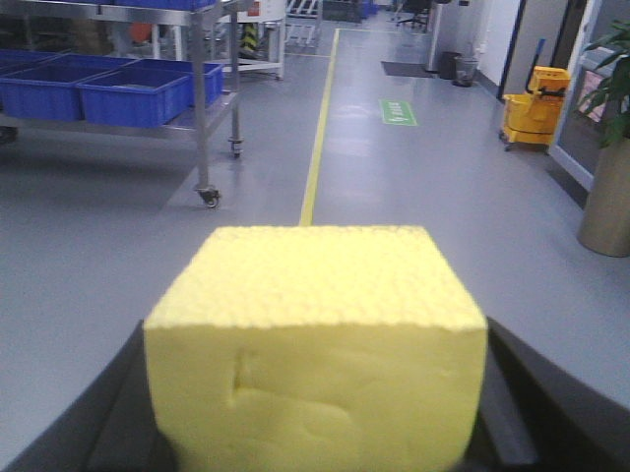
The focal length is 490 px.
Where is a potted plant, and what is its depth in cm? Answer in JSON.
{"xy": [608, 148], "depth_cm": 198.9}
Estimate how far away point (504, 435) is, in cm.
8.8
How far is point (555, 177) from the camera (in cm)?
285.3
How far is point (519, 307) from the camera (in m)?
1.771
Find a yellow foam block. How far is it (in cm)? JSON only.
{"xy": [315, 345], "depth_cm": 7.8}
